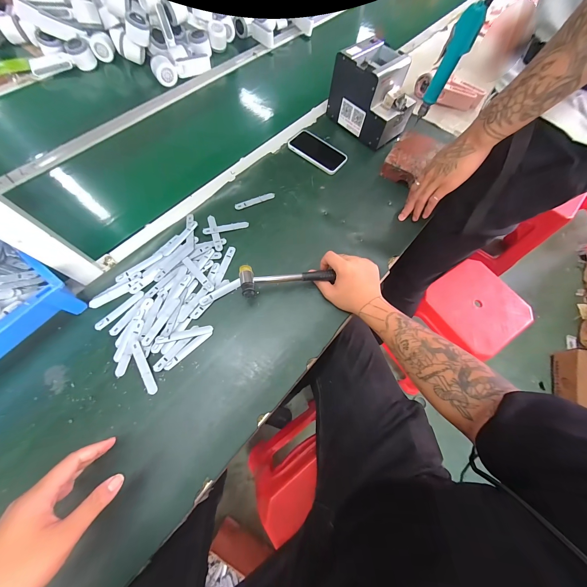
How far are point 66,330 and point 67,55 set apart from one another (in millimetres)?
830

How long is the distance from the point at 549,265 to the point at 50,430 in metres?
2.006

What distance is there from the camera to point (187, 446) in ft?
1.251

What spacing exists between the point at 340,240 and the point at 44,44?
1.013 meters

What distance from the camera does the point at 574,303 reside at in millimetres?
1302

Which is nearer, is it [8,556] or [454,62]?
[8,556]

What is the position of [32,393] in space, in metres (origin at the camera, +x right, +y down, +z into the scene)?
(-0.422, 0.162, 0.404)

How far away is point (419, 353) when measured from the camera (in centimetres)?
37.7

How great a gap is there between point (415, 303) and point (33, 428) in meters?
0.889

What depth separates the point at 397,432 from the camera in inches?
17.66

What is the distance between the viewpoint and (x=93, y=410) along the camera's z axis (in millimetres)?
397

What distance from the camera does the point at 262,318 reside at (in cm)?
46.4

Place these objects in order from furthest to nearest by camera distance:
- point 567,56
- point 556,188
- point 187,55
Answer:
point 187,55 > point 556,188 > point 567,56

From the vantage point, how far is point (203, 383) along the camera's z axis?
417 millimetres

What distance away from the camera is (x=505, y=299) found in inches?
30.84

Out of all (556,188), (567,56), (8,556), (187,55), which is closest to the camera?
(8,556)

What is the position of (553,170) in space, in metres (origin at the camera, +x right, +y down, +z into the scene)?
(0.431, -0.204, 0.414)

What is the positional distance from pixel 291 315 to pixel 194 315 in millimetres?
178

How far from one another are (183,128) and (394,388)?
1.069 m

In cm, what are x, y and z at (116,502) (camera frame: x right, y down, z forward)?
(-24.3, 28.8, 34.4)

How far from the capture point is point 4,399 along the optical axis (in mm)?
399

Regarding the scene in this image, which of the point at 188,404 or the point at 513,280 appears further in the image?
the point at 513,280
